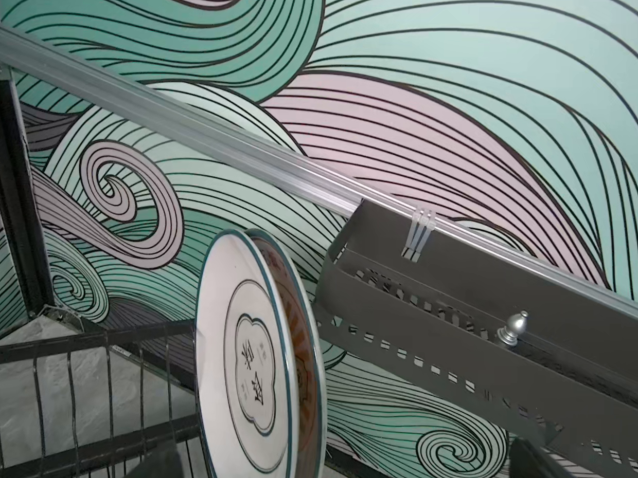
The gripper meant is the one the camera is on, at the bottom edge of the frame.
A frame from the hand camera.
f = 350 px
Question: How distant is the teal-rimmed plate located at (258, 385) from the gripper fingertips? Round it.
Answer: 18 centimetres.

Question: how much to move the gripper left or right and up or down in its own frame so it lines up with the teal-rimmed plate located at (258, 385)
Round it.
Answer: Move the gripper 6 centimetres left and 10 centimetres down.

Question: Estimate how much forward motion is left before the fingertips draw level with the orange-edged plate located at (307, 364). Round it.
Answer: Around 9 centimetres forward.

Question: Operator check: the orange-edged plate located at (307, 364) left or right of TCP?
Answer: For the orange-edged plate located at (307, 364), it's left.

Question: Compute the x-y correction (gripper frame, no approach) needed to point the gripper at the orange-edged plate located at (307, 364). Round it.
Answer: It's 2 centimetres left and 4 centimetres down.

